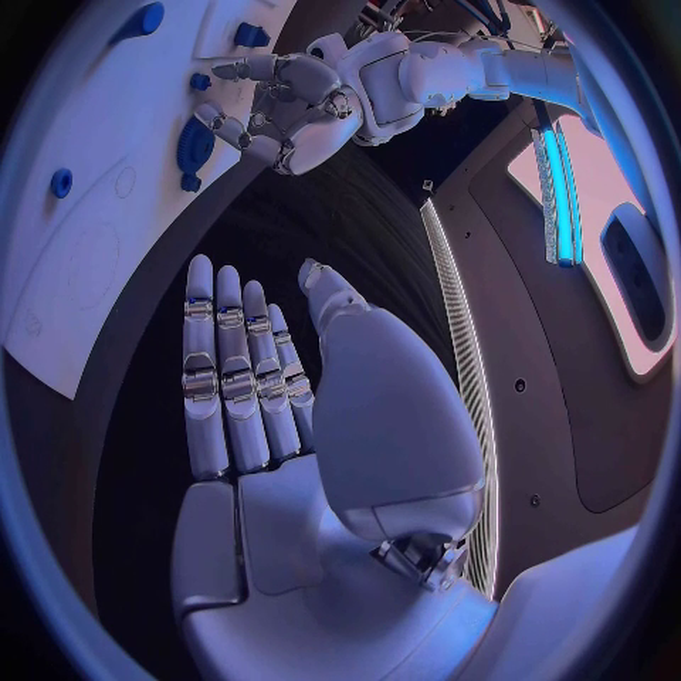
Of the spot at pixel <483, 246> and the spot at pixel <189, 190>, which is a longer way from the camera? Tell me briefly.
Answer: Farther: the spot at pixel <483, 246>
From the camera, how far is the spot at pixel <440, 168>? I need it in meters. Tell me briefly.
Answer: Approximately 2.16 m.
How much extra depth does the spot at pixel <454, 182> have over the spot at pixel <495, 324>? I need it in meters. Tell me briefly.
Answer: Roughly 0.76 m.
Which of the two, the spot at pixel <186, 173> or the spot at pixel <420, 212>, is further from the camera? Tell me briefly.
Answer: The spot at pixel <420, 212> is further.
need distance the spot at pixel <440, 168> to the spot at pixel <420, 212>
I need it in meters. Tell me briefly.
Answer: About 0.68 m.
